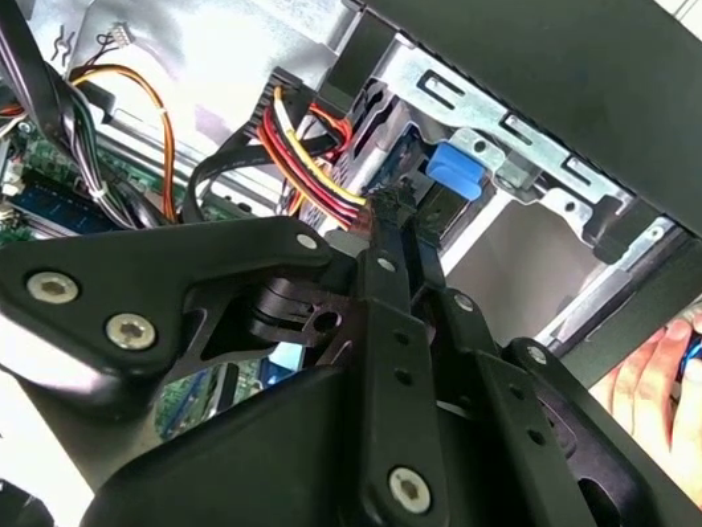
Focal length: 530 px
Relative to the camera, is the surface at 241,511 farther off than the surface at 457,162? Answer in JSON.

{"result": false}

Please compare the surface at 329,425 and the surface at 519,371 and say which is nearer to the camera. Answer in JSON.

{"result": "surface at 329,425"}

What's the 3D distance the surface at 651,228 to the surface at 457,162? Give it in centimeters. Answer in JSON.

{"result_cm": 6.1}

